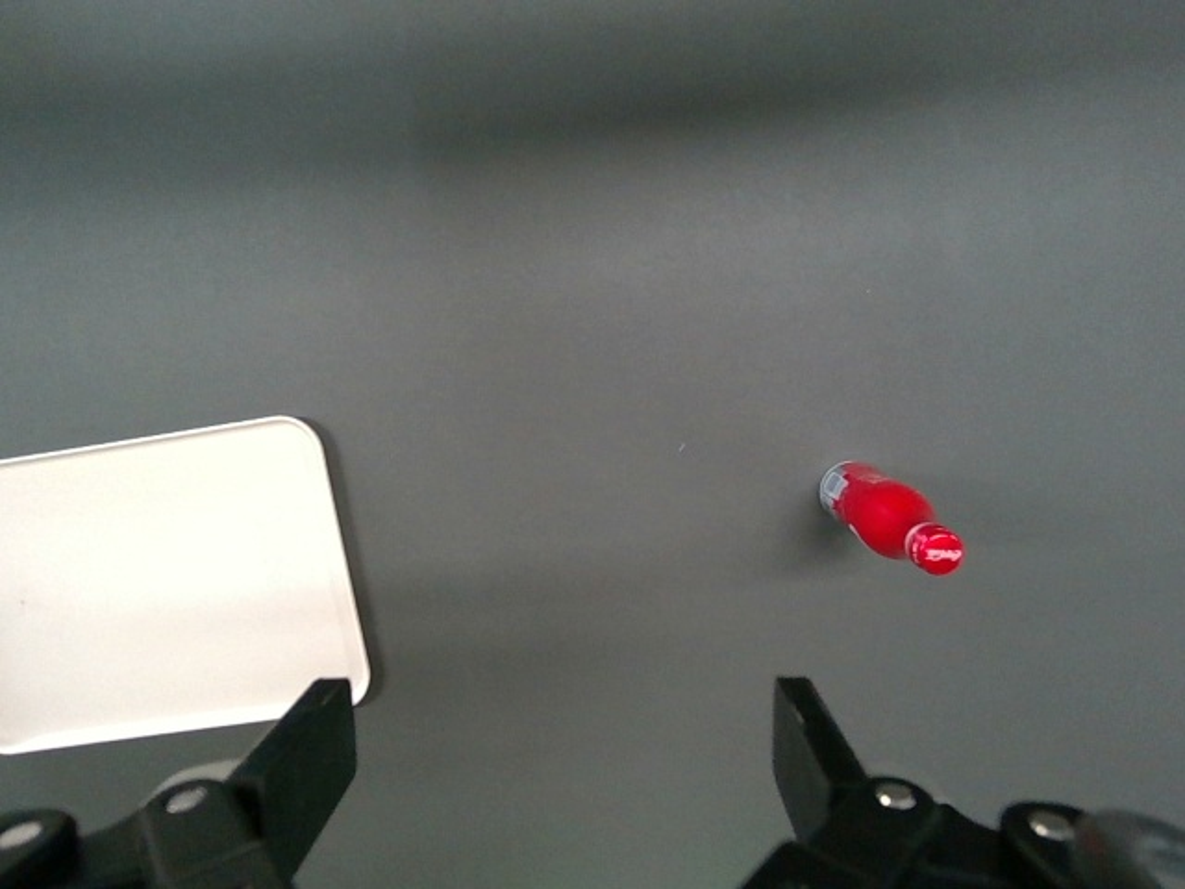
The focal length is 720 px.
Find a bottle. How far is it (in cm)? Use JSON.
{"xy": [885, 513], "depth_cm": 46.6}
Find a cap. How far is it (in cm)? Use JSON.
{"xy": [932, 545], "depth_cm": 41.8}
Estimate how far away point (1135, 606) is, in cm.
60.6
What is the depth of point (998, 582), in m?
0.607
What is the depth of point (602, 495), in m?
0.608
